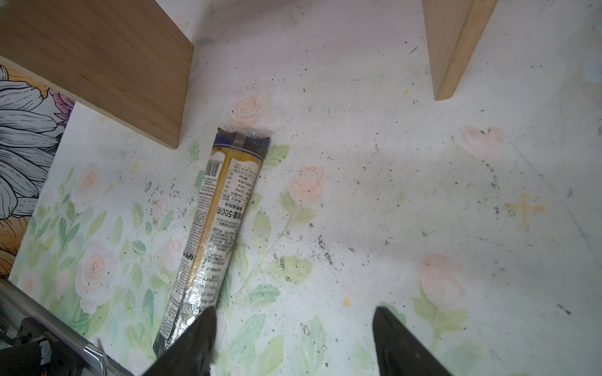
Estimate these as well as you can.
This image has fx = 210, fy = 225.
### quick q: the spot at (418, 143) farther from cam than the spot at (288, 197)? Write 1 for yes and 0 for no.
0

### Is the spot at (131, 287) or the spot at (419, 154) the nearer one?
the spot at (419, 154)

### Which is at less depth: the spot at (85, 344) or the spot at (299, 279)?
the spot at (299, 279)

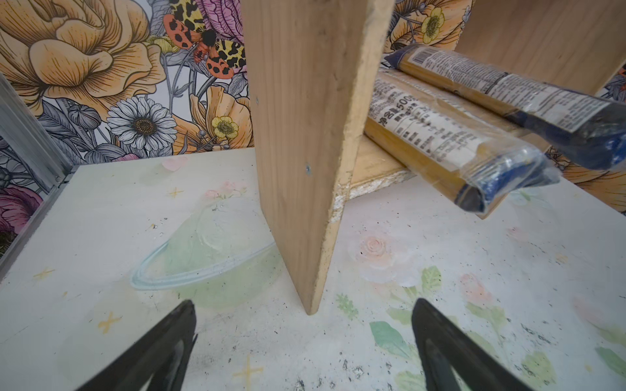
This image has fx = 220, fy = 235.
### quick q: the spot at (442, 355) farther from cam than the spot at (264, 198)? Write 1 for yes and 0 for no.
0

### Is the spot at (470, 192) or the spot at (348, 283) the nearer one?
the spot at (470, 192)

### Which is at less depth: the spot at (452, 128) or the spot at (502, 273)?
the spot at (452, 128)

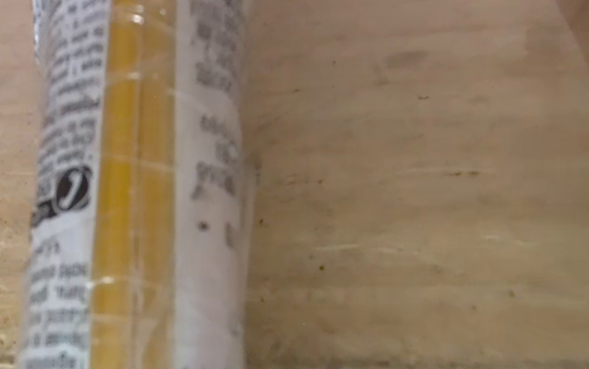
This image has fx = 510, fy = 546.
### quick q: the spot at (19, 116) farther from cam than the spot at (427, 42)? Write 1 for yes and 0 for no.
0

### Is the spot at (585, 283) or the spot at (13, 278) the nearer one?
the spot at (13, 278)

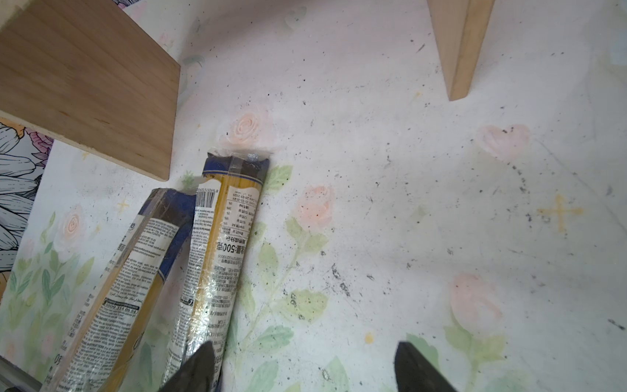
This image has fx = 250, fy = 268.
### quick q: the spot at (203, 292) farther from cam than the spot at (86, 159)? Write 1 for yes and 0 for no.
0

### Is the spot at (591, 164) or the spot at (104, 27) the nearer one?
the spot at (591, 164)

